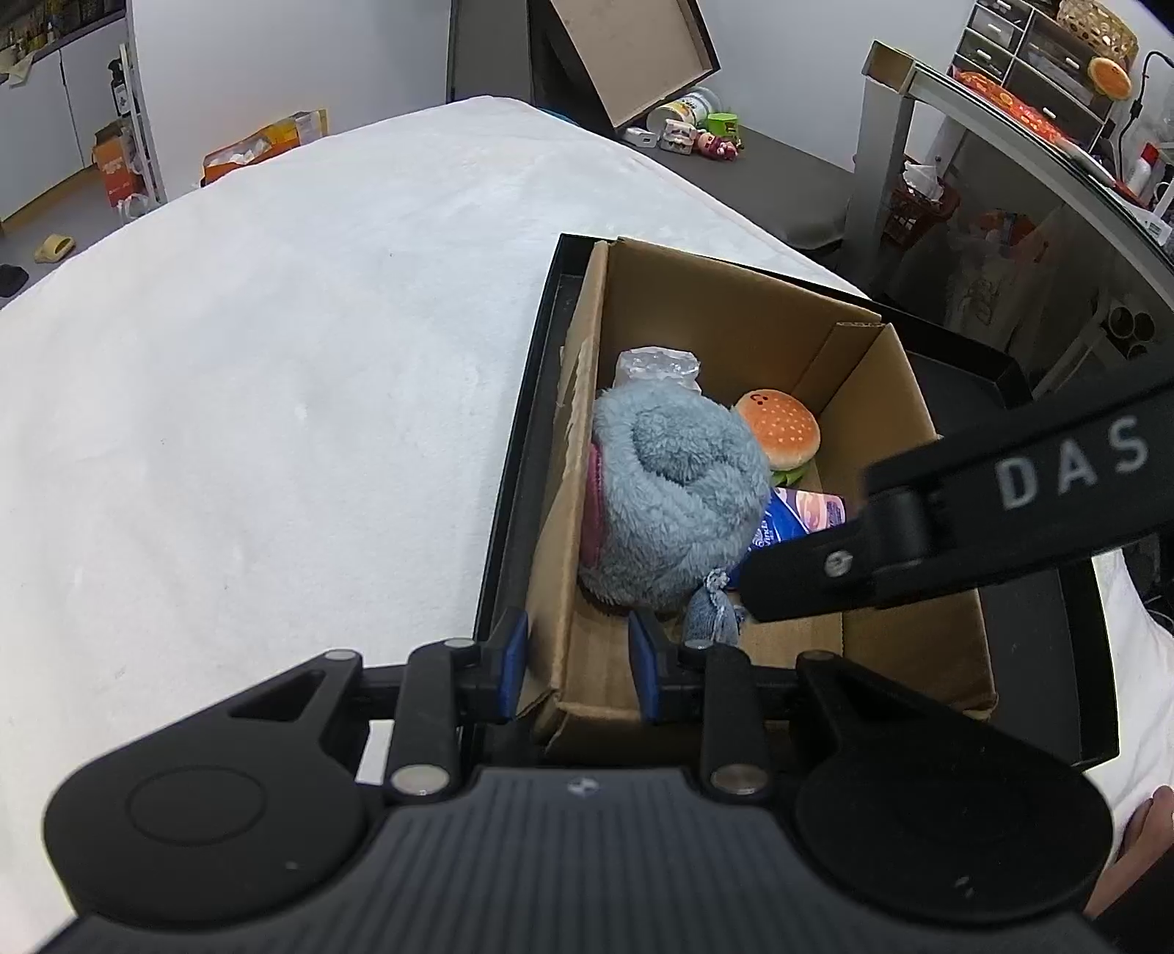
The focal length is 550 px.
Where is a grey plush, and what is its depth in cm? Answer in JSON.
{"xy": [682, 465], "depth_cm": 20.4}
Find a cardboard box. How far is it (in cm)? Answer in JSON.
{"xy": [821, 349], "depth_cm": 25.9}
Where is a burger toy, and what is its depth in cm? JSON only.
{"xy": [780, 422], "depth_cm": 26.2}
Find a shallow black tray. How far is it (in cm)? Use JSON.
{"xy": [1037, 617], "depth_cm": 27.0}
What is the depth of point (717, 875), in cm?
4.3
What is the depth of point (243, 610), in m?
0.210
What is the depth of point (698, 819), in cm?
5.2
